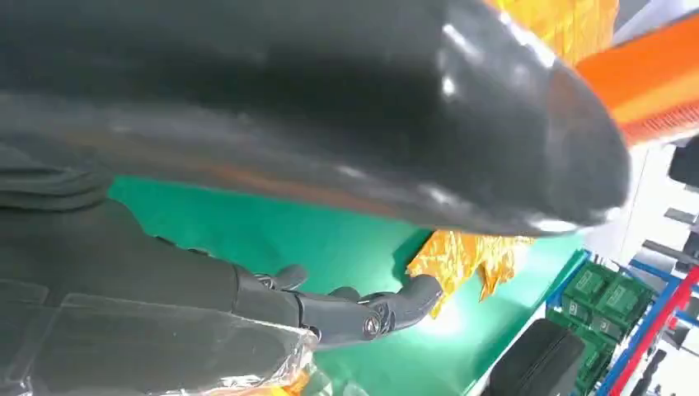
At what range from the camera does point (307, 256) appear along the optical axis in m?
0.29

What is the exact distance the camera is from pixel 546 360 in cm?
72.4

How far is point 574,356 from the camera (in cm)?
72.7

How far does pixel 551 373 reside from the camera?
28.05 inches

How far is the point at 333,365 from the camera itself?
0.38m
